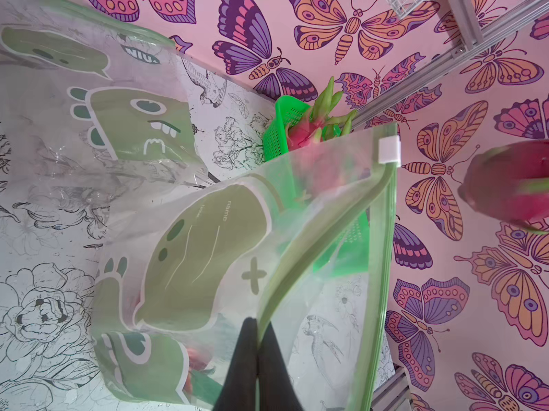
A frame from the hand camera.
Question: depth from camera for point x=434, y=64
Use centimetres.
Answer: 65.9 cm

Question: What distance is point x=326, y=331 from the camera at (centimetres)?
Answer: 51.4 cm

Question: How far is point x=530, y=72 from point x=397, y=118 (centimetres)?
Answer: 27.0 cm

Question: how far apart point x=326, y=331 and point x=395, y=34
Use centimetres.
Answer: 66.6 cm

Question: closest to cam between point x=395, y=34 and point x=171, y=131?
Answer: Point x=171, y=131

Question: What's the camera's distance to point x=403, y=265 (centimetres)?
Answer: 70.3 cm

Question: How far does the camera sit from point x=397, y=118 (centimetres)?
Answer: 74.6 cm

